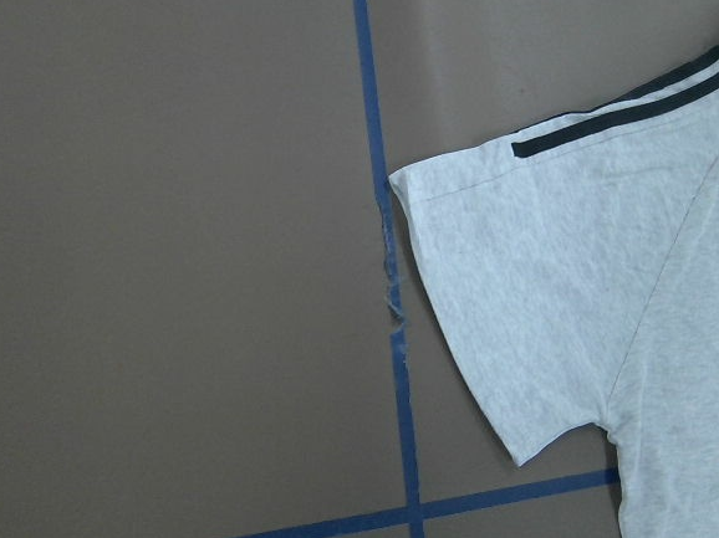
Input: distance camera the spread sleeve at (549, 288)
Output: 41.5cm.
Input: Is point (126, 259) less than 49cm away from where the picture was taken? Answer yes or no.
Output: Yes.
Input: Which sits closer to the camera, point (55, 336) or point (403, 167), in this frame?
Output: Point (55, 336).
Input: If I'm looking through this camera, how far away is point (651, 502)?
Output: 40.0cm.
